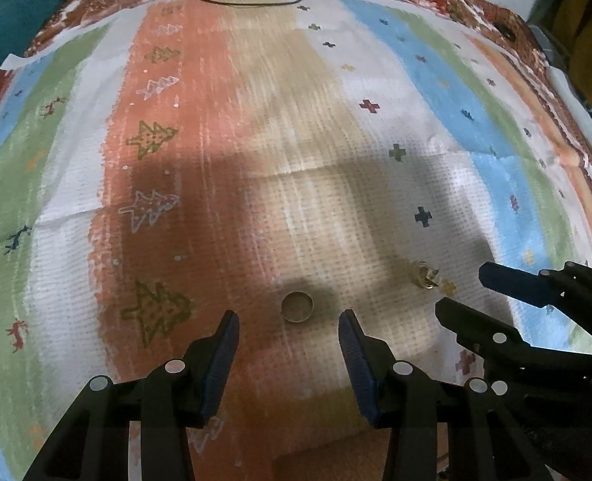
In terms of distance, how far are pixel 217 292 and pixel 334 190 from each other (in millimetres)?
102

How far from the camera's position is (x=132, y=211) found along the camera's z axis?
5.96 inches

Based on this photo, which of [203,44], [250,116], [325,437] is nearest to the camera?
[325,437]

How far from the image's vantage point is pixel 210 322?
0.138 metres

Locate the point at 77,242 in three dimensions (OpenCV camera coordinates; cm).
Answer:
(-14.7, 0.0, 13.6)

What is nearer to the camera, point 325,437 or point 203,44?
point 325,437

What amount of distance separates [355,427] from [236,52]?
338 mm

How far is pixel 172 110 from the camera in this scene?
0.186 m

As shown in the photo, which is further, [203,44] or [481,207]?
[203,44]

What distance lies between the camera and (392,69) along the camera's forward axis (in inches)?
9.85

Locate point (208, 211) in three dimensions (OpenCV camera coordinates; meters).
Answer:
(-0.055, -0.019, 0.162)

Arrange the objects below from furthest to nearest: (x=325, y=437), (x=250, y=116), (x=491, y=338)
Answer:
(x=250, y=116) → (x=325, y=437) → (x=491, y=338)

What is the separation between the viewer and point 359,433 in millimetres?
128

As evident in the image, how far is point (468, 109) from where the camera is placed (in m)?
0.252

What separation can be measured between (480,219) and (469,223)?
0.016 metres

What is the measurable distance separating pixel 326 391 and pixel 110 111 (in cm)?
27.9

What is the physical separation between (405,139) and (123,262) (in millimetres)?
235

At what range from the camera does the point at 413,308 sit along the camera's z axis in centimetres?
16.1

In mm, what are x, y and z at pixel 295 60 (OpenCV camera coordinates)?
(1, -186, 230)

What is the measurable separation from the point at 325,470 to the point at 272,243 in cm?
14.8

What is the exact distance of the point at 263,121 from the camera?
19.5 cm

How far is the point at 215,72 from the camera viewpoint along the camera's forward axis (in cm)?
21.0

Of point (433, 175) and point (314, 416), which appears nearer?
point (314, 416)
